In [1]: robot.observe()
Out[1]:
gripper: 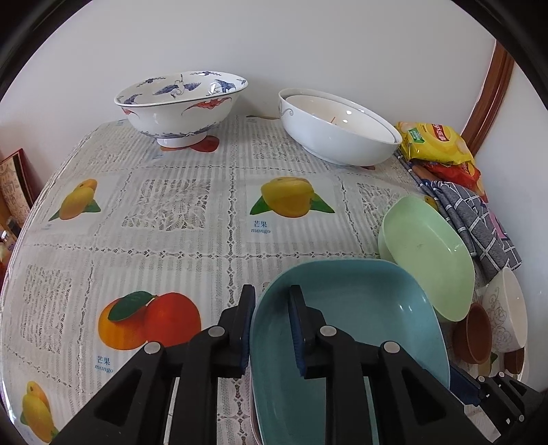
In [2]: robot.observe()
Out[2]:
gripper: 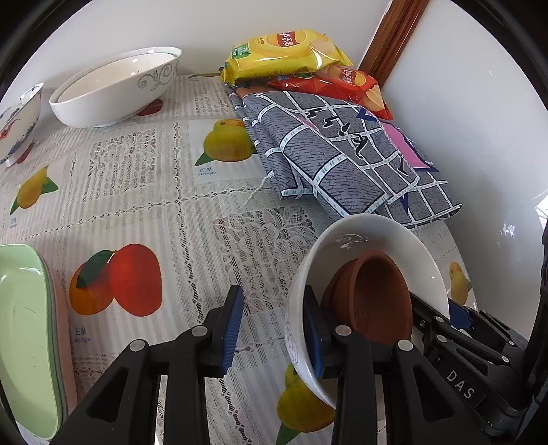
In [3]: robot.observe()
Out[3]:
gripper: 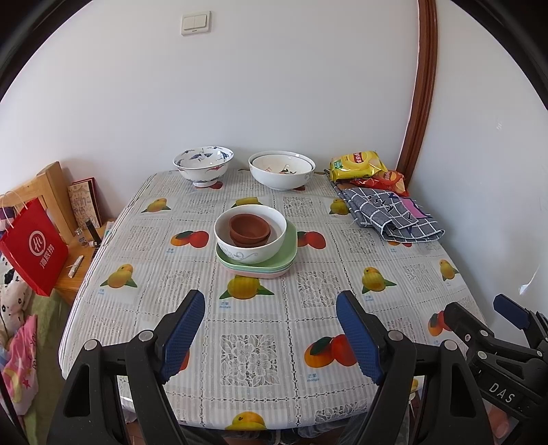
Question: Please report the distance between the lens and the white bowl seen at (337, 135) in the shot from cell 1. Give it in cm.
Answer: 20.8

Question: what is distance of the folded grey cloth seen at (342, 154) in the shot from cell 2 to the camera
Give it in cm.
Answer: 14.0

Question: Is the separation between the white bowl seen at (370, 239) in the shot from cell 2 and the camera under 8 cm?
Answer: no

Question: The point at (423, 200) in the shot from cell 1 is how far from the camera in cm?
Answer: 26.7

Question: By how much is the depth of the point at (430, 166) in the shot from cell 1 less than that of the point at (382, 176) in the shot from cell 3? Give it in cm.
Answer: 27.0

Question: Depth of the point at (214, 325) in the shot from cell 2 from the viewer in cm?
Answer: 8.3

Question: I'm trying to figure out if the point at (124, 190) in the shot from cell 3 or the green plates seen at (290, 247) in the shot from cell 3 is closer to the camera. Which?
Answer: green plates seen at (290, 247) in the shot from cell 3

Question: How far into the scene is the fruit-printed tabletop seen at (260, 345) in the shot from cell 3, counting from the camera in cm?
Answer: 27.1

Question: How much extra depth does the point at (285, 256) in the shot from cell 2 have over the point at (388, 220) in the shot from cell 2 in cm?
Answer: 3.8

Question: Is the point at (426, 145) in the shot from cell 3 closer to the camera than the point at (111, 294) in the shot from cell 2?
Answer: no

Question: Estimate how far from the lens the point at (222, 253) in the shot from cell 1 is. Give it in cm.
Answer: 16.3

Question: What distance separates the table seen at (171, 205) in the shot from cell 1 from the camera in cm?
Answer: 18.3

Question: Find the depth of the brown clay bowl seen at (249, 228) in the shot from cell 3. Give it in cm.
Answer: 37.3

